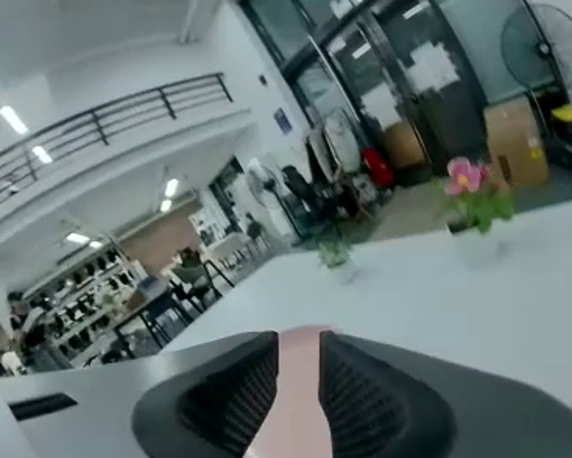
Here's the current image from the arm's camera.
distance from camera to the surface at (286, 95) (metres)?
Roughly 4.57 m from the viewpoint.

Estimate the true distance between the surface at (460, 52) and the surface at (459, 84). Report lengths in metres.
Somewhere around 0.46 m.

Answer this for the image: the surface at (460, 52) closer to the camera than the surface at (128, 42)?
Yes.

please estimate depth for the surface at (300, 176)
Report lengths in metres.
Close to 3.56 m.

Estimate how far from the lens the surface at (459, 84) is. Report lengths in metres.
About 2.53 m.

